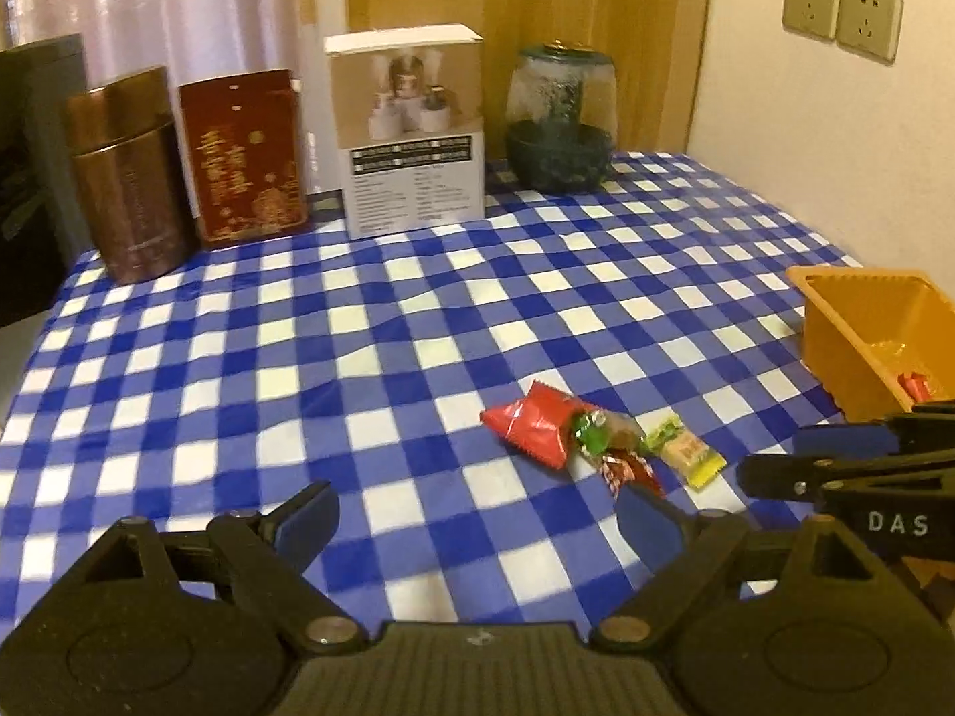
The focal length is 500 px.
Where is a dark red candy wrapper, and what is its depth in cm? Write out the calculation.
Position in the image: (534, 423)
Opposite edges: (518, 448), (550, 387)
Apparent size = √((550 - 518)² + (448 - 387)²) = 69 px
Real size ≈ 3.7 cm
Depth = focal length · real size / apparent size = 500 · 3.7 / 69 = 26.8 cm
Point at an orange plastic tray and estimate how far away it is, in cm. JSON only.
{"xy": [873, 326], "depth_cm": 34.0}
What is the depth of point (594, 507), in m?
0.247
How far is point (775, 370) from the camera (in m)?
0.326
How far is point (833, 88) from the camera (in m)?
0.416
